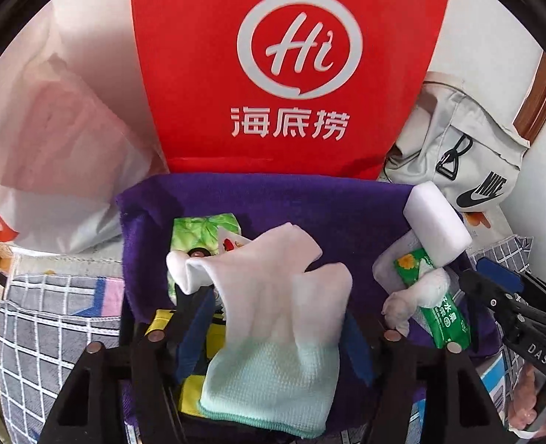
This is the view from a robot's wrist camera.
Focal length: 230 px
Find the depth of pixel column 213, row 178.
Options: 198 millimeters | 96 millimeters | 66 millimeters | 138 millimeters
198 millimeters
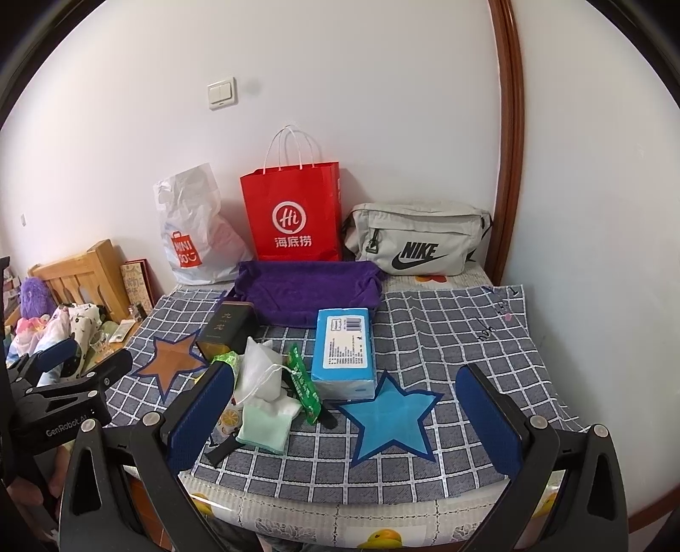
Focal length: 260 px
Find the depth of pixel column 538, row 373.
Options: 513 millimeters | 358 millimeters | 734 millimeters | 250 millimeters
358 millimeters
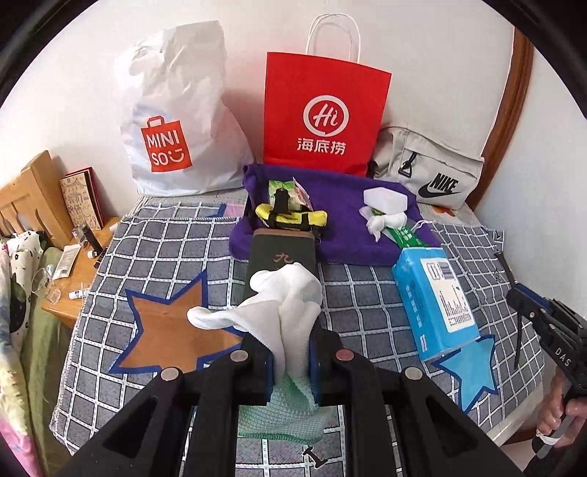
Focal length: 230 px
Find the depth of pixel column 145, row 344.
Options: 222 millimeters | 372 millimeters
222 millimeters
